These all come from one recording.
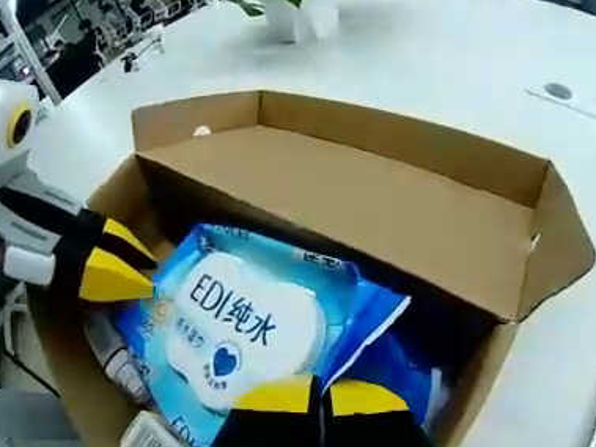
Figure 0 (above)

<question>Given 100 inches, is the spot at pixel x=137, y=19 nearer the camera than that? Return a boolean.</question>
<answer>False</answer>
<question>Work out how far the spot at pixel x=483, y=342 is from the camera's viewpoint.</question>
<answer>4.2 inches.</answer>
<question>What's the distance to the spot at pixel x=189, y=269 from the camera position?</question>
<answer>7.7 inches.</answer>
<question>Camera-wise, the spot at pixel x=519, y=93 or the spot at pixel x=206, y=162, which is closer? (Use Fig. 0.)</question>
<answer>The spot at pixel x=206, y=162.</answer>
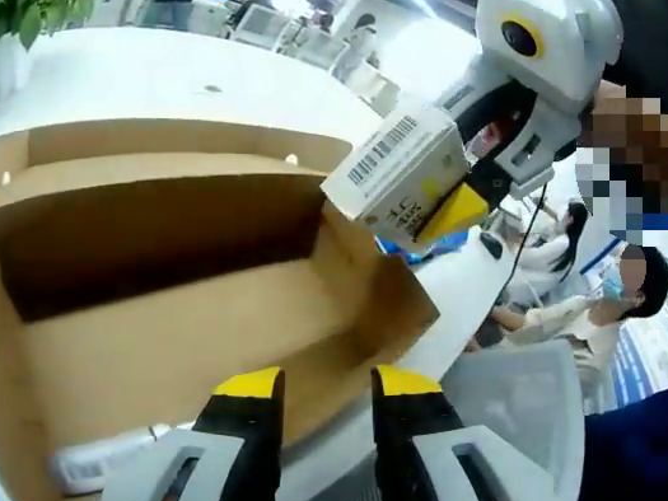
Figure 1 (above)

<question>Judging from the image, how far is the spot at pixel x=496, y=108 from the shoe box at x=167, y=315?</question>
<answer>10.8 inches.</answer>
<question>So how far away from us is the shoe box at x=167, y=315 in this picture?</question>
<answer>6.6 inches.</answer>
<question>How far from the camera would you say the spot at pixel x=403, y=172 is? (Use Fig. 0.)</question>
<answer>9.6 inches.</answer>
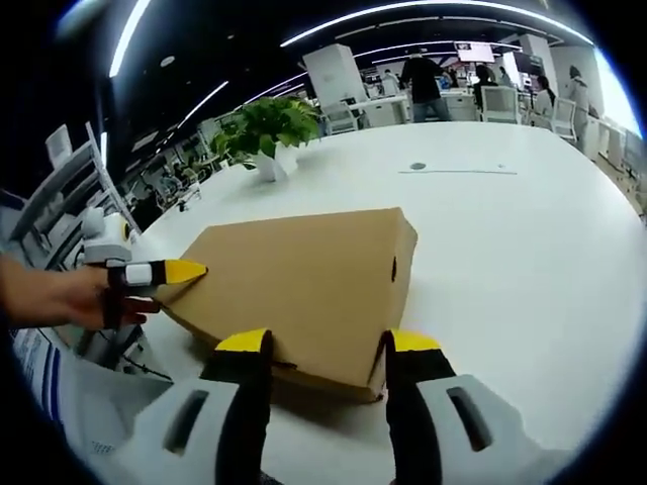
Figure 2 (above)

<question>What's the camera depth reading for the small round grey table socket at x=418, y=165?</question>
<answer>18.3 inches.</answer>
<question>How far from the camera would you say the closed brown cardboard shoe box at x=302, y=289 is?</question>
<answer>5.4 inches.</answer>
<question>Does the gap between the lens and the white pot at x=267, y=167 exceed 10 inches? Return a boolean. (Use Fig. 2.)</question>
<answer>True</answer>
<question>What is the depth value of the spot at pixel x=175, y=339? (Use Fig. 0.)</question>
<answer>6.6 inches.</answer>
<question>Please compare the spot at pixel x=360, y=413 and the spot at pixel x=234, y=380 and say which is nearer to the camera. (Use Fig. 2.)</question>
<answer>The spot at pixel x=234, y=380.</answer>
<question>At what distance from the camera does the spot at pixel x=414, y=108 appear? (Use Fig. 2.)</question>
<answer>86.8 inches.</answer>
